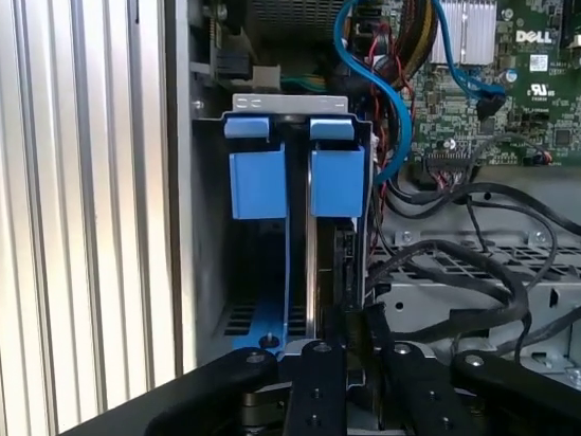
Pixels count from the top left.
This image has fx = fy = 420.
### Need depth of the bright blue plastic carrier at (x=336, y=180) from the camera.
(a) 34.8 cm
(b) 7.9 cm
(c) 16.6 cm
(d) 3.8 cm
(c)

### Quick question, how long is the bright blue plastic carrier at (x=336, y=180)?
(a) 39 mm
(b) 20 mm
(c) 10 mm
(a)

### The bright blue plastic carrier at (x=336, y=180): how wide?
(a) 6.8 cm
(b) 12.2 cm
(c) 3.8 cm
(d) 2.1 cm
(d)

